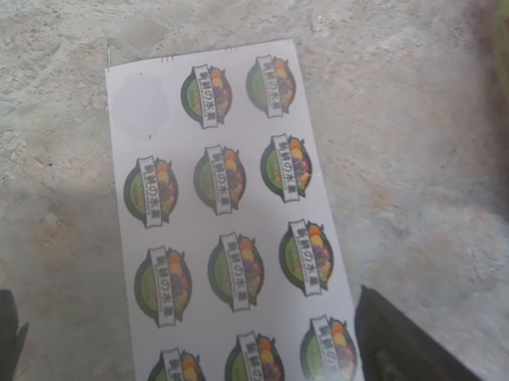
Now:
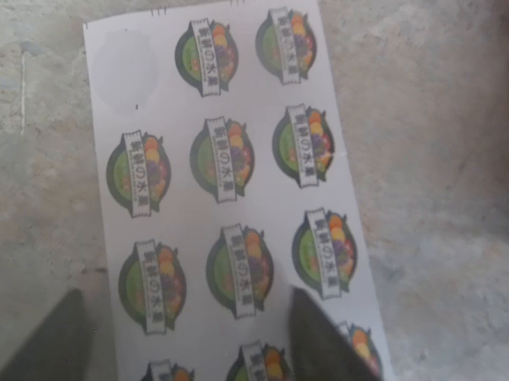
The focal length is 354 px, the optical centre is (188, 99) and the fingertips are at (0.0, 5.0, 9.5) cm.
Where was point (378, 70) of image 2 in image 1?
[387, 74]
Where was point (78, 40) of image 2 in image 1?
[153, 39]
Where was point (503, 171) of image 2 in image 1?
[485, 156]
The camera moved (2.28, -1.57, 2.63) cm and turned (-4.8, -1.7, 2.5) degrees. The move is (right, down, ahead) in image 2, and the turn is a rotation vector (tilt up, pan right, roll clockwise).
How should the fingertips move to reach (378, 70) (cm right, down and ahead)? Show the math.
Match in image 1: (387, 74)
Lens distortion: small
Corrected for the turn = (387, 74) rotated by (4.8, 1.7, -2.5) degrees = (401, 34)
Parallax in y = 34 - 70 = -36 px
Pixels from centre = 34 - 99 = -65 px
Depth = (focal length × move down - pixels from centre × move ahead) / parallax = (354 × (-1.57) - (-65) × 2.63) / (-36) = (-555.78 - (-170.95)) / (-36) = -384.83 / (-36) = 10.7 cm
Right of the camera = (x - centre x) × depth / focal length = (378 - 188) × 10.7 / 354 = 5.7 cm
Down from the camera = (y - centre y) × depth / focal length = (70 - 99) × 10.7 / 354 = -0.9 cm
From the fingertips = (right, down, depth) - fingertips = (5.7, -0.9, 10.7) - (0.0, 5.0, 9.5) = (5.7, -5.9, 1.2) cm
Would the fingertips close on that exact spot? no
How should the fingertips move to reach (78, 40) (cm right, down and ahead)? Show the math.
Match in image 1: (153, 39)
Lens distortion: small
Corrected for the turn = (153, 39) rotated by (4.8, 1.7, -2.5) degrees = (160, 10)
Parallax in x = 160 - 78 = 82 px
Pixels from centre = 160 - 188 = -28 px
Depth = (focal length × move right - pixels from centre × move ahead) / parallax = (354 × 2.28 - (-28) × 2.63) / 82 = (807.12 - (-73.64)) / 82 = 880.76 / 82 = 10.7 cm
Right of the camera = (x - centre x) × depth / focal length = (78 - 188) × 10.7 / 354 = -3.3 cm
Down from the camera = (y - centre y) × depth / focal length = (40 - 99) × 10.7 / 354 = -1.8 cm
From the fingertips = (right, down, depth) - fingertips = (-3.3, -1.8, 10.7) - (0.0, 5.0, 9.5) = (-3.3, -6.8, 1.2) cm
Would the fingertips close on that exact spot? no
